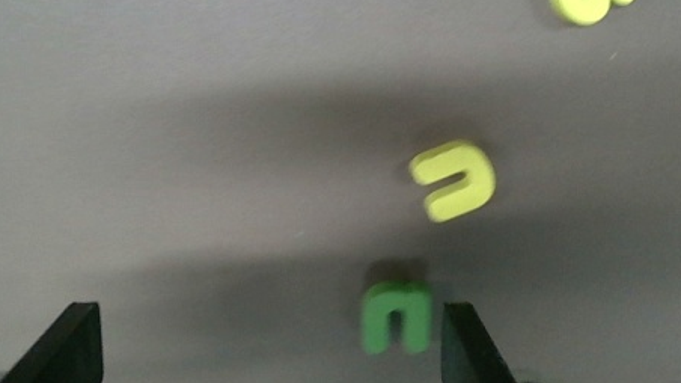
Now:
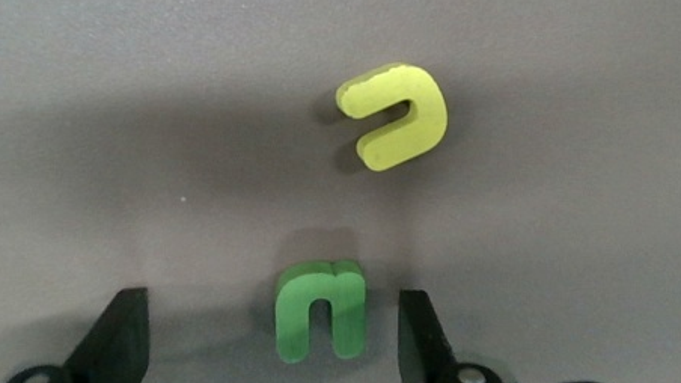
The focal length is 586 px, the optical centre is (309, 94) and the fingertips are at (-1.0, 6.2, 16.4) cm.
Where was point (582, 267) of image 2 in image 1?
[601, 296]
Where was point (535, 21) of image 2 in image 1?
[565, 116]
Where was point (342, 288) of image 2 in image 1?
[413, 303]
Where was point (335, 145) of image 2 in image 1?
[409, 199]
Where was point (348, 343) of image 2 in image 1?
[417, 341]
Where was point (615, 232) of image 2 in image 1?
[629, 272]
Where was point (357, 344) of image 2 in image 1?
[423, 343]
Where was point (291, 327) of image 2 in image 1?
[374, 329]
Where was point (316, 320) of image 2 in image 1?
[393, 324]
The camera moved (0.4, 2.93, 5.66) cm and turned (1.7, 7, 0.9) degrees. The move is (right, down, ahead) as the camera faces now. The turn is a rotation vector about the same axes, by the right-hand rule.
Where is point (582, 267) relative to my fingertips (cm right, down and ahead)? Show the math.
In image 1: (601, 296)
Lens distortion: small
Corrected for the turn = (601, 296) rotated by (-1.7, -7, -0.9) degrees = (522, 301)
Disparity in x = 522 - 582 = -60 px
Pixels from centre = 522 - 309 = 213 px
Depth = (focal length * move right - pixels from centre * move ahead) / disparity = (586 * 0.4 - 213 * 5.66) / (-60) = (234.4 - 1205.58) / (-60) = -971.18 / (-60) = 16.2 cm
Right of the camera = (x - centre x) * depth / focal length = (582 - 309) * 16.2 / 586 = 7.5 cm
Down from the camera = (y - centre y) * depth / focal length = (267 - 94) * 16.2 / 586 = 4.8 cm
Offset = (right, down, depth) - fingertips = (7.5, 4.8, 16.2) - (-1.0, 6.2, 16.4) = (8.5, -1.4, -0.2) cm
Is that point where the fingertips would close? no
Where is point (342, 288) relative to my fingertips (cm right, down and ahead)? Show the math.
In image 1: (413, 303)
Lens distortion: small
Corrected for the turn = (413, 303) rotated by (-1.7, -7, -0.9) degrees = (344, 319)
Disparity in y = 319 - 288 = 31 px
Pixels from centre = 319 - 94 = 225 px
Depth = (focal length * move down - pixels from centre * move ahead) / disparity = (586 * 2.93 - 225 * 5.66) / 31 = (1716.98 - 1273.5) / 31 = 443.48 / 31 = 14.3 cm
Right of the camera = (x - centre x) * depth / focal length = (342 - 309) * 14.3 / 586 = 0.8 cm
Down from the camera = (y - centre y) * depth / focal length = (288 - 94) * 14.3 / 586 = 4.7 cm
Offset = (right, down, depth) - fingertips = (0.8, 4.7, 14.3) - (-1.0, 6.2, 16.4) = (1.8, -1.5, -2.1) cm
Is that point where the fingertips would close? maybe
